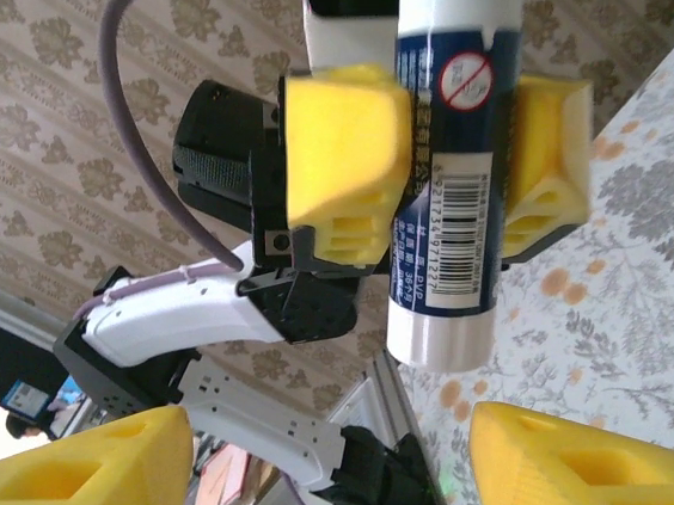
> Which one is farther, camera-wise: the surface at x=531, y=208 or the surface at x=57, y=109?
the surface at x=57, y=109
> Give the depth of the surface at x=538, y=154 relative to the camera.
about 8.9 centimetres
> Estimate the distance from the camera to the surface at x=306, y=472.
about 48.4 centimetres
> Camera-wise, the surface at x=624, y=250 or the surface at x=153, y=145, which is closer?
the surface at x=624, y=250
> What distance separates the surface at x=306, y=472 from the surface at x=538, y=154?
about 47.1 centimetres
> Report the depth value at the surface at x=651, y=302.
about 46.6 centimetres
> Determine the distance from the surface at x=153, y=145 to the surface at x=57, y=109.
about 14.2 centimetres
